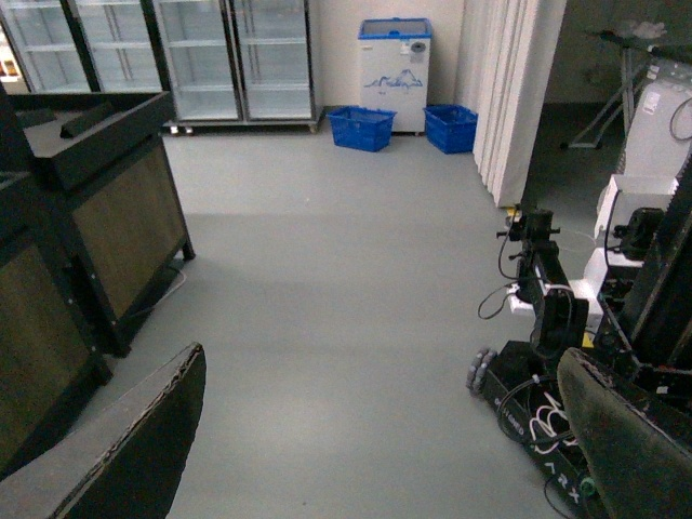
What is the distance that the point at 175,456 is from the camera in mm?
85

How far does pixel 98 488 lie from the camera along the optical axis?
0.064 m

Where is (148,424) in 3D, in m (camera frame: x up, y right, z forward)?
(-0.028, -0.035, 0.075)

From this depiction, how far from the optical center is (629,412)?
0.256 feet

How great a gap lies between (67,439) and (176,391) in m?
0.019

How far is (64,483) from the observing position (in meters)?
0.060

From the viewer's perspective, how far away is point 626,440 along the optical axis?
0.259 feet

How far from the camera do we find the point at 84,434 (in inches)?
2.75

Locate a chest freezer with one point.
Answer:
(395, 70)

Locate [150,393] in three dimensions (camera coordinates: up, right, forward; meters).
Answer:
(-0.024, -0.036, 0.079)

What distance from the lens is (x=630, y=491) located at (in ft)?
0.258

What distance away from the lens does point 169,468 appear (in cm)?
8.3

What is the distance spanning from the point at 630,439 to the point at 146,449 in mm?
87
